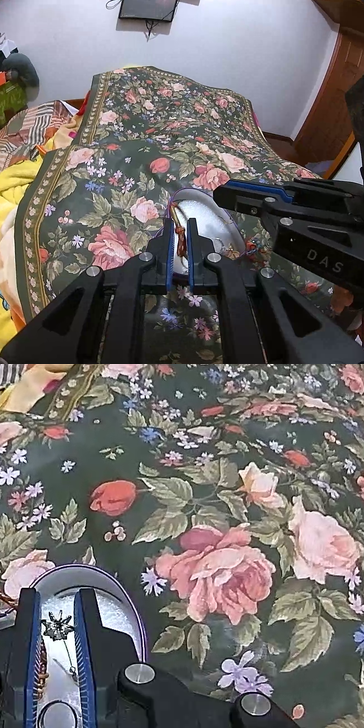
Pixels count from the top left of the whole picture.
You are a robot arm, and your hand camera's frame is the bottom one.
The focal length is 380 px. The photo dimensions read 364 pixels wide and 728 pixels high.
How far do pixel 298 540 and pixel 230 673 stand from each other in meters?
0.09

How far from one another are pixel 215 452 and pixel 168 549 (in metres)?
0.10

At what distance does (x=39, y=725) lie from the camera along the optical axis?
0.465ft

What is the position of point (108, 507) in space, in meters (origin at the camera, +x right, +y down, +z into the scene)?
(-0.043, -0.023, 0.220)

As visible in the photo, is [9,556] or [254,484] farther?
[254,484]

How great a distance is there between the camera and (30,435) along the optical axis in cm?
25.8

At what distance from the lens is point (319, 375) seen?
0.46m

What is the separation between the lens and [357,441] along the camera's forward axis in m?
0.35

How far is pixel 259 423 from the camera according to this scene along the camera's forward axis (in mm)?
329

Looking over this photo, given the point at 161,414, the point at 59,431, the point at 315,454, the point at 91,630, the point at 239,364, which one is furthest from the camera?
the point at 239,364

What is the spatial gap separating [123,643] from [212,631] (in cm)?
9.0

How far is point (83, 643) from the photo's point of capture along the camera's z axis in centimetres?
9.2

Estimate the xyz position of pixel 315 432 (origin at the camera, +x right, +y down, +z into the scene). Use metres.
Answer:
(0.133, -0.100, 0.331)

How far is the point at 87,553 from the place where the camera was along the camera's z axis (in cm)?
21.1

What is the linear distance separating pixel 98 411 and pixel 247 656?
0.33 metres

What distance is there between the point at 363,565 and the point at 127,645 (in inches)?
7.02

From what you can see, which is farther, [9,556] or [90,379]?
[90,379]

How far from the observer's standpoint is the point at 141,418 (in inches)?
15.80

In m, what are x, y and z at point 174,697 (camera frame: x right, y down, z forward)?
(0.000, 0.032, 0.077)

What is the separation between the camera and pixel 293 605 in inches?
7.57

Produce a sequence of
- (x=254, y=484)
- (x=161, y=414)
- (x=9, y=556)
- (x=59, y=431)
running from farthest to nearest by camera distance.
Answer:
(x=161, y=414) → (x=59, y=431) → (x=254, y=484) → (x=9, y=556)

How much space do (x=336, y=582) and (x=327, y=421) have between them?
216 mm

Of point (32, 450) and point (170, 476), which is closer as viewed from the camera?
point (170, 476)
